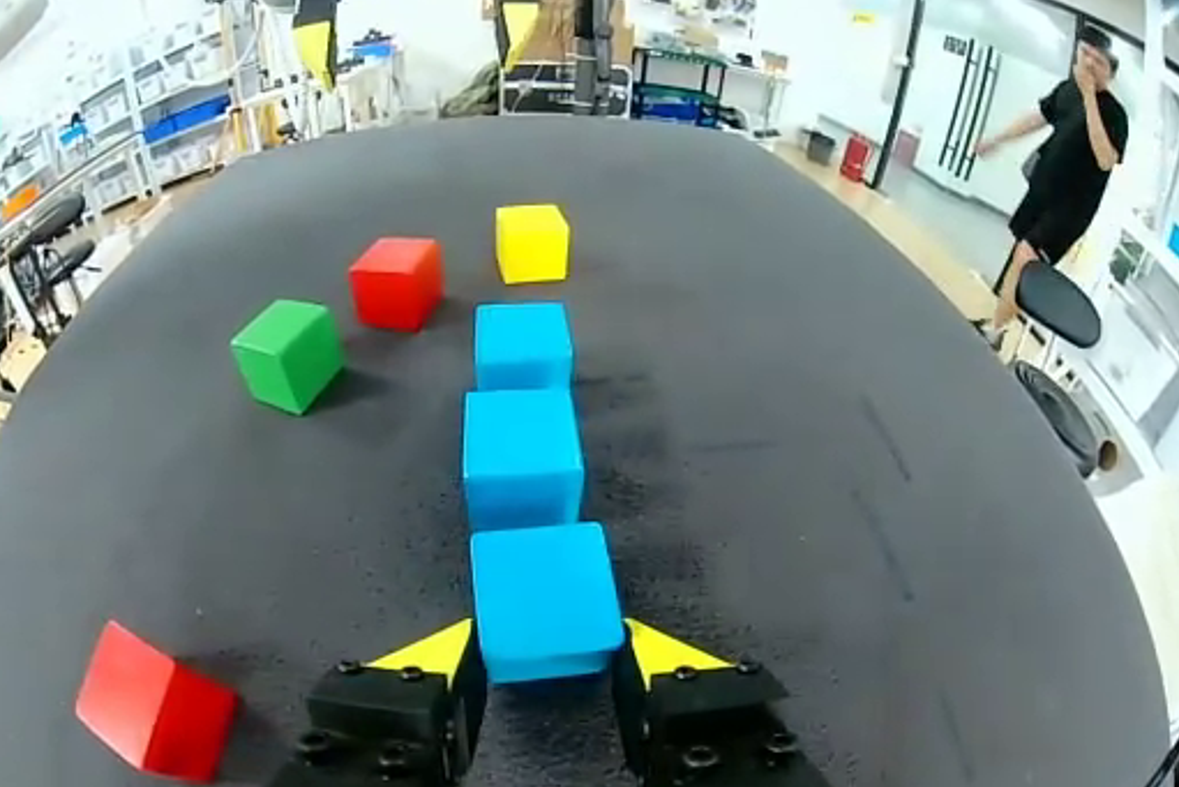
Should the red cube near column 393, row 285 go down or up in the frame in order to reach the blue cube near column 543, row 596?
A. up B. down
B. down
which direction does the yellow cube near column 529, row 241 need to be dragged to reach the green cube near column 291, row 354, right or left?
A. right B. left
B. left
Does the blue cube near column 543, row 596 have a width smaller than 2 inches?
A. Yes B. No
A. Yes
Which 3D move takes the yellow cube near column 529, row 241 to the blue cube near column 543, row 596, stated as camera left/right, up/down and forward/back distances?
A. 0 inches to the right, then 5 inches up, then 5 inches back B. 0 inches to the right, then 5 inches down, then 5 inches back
B. 0 inches to the right, then 5 inches down, then 5 inches back
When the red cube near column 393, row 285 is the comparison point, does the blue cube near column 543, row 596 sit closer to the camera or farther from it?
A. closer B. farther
A. closer
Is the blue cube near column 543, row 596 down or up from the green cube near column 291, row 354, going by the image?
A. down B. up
A. down
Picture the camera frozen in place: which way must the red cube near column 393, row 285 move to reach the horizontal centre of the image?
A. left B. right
B. right
